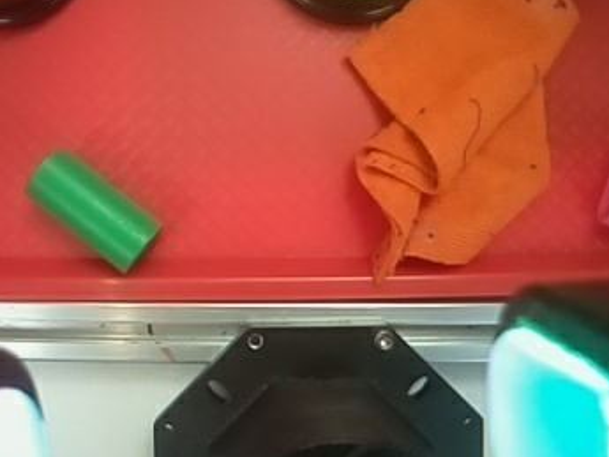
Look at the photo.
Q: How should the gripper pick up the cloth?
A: Pinch a raised fold of the fabric and lift it slowly.
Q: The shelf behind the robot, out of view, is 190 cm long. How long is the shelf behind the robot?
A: The shelf behind the robot is 190 cm long.
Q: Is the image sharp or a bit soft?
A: A bit soft
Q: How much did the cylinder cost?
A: The photo can't show what the cylinder cost, so I can't tell.
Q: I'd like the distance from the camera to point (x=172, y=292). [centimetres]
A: 27.2cm
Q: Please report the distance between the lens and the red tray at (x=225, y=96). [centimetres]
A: 27.9cm
